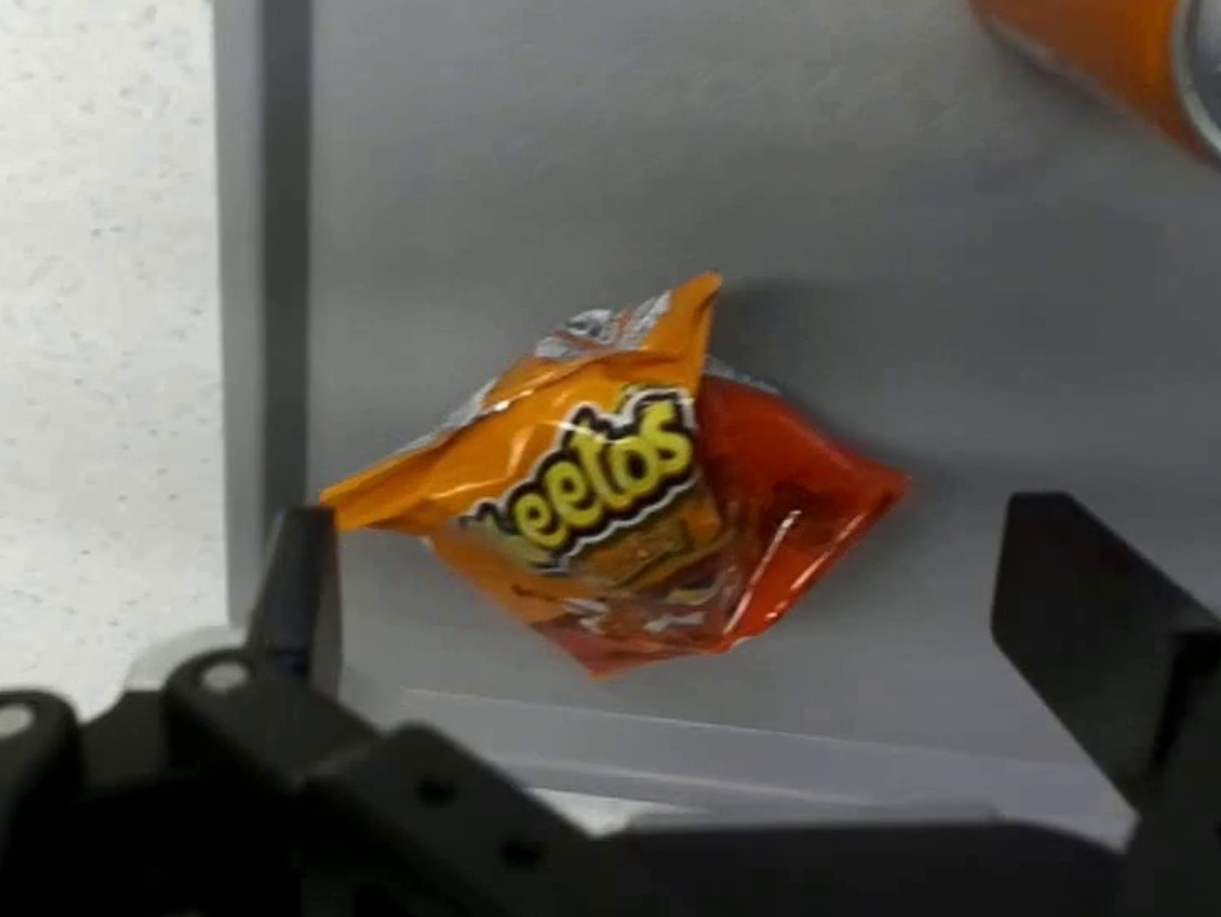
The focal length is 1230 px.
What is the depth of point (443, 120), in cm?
29.8
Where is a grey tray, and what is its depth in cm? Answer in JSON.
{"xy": [609, 68], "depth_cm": 28.9}
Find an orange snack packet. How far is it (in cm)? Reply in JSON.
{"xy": [624, 488], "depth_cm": 27.1}
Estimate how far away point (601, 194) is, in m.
0.303
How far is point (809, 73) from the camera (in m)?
0.285
